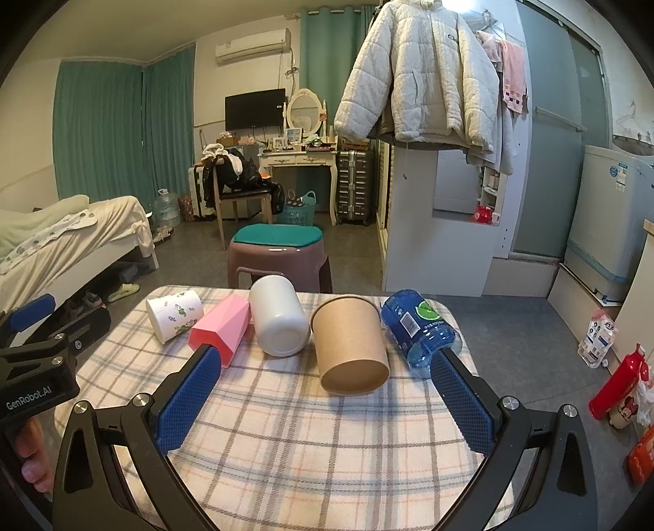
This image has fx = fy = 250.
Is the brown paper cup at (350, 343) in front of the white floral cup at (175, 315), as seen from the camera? Yes.
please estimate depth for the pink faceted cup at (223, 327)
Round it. Its depth is about 28 cm.
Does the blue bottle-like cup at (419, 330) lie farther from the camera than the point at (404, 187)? No.
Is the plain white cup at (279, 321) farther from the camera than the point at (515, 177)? No.
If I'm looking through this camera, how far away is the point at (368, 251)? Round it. The point at (368, 251) sits about 186 cm away.
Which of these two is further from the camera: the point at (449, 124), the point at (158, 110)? The point at (158, 110) is the more distant one.
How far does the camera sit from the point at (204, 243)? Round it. It's about 205 cm away.
